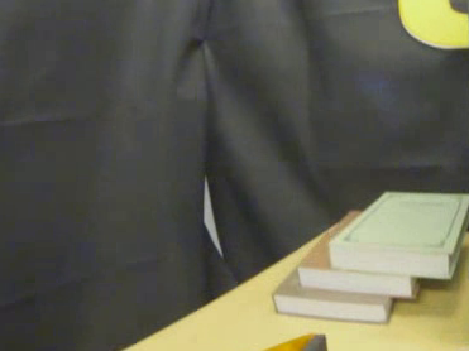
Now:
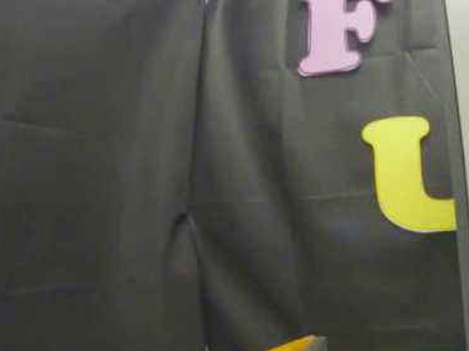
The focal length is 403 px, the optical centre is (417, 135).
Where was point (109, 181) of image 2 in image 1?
[116, 15]
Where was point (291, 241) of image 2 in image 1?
[308, 72]
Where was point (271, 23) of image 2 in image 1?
out of view
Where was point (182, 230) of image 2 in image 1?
[195, 68]
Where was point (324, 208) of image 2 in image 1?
[345, 35]
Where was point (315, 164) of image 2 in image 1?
out of view
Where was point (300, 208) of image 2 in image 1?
[319, 36]
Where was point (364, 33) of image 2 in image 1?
out of view
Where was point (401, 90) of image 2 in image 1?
out of view
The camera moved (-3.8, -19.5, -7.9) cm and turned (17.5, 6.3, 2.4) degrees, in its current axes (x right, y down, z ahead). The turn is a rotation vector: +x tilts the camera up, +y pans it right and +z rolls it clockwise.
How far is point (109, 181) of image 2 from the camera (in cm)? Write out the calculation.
Match in image 1: (116, 15)
Lens distortion: too large to triangulate
Depth by eye ≈ 75.8 cm
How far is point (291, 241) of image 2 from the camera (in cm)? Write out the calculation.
Match in image 1: (308, 72)
Lens distortion: too large to triangulate
Depth by eye ≈ 101.9 cm
